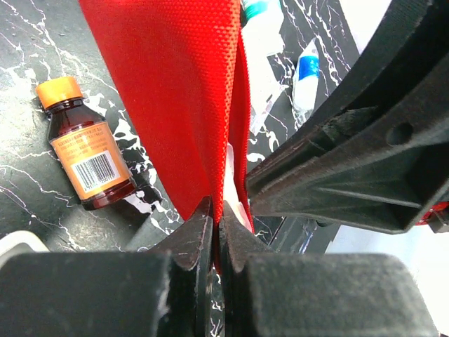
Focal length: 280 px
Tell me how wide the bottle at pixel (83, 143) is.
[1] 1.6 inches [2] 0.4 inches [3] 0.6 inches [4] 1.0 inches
[1] 1.6 inches
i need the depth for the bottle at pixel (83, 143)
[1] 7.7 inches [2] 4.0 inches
[1] 7.7 inches
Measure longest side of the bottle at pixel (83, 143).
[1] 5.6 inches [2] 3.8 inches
[2] 3.8 inches
